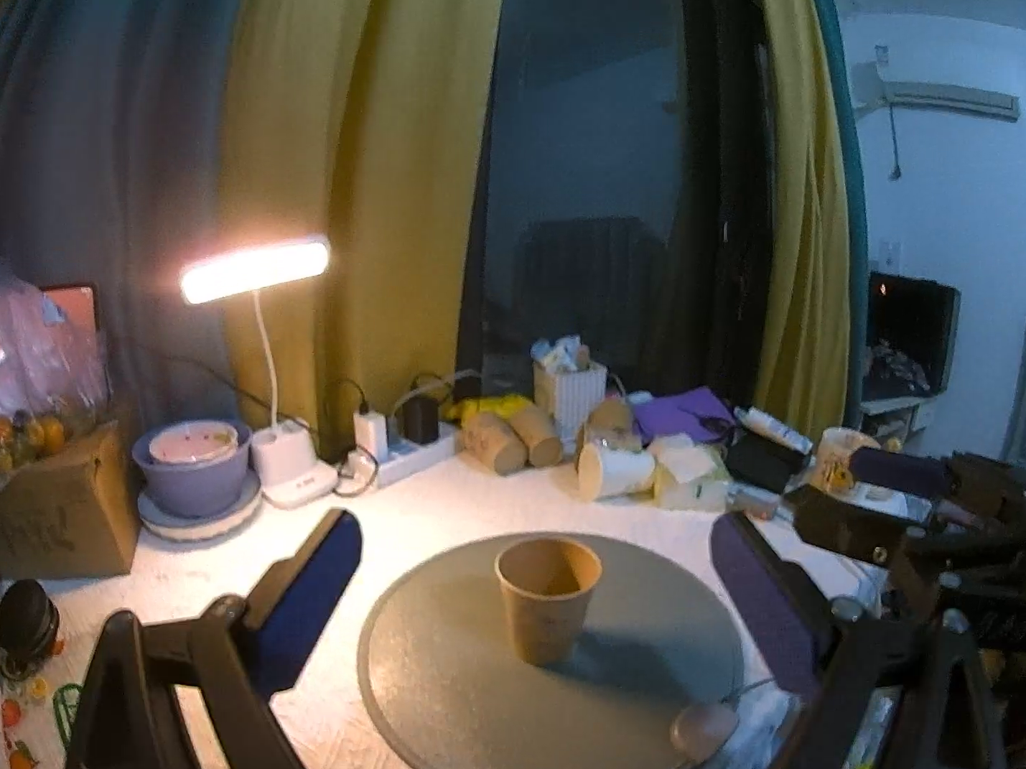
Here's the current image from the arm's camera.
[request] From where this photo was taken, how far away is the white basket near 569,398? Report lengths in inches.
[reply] 28.8
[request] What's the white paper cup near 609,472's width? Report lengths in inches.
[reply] 2.4
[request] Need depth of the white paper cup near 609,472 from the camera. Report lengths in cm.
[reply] 54.8
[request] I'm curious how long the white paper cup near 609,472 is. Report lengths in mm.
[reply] 101
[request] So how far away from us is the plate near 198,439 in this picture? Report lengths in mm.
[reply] 463
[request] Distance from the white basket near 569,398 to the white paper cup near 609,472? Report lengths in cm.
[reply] 21.1
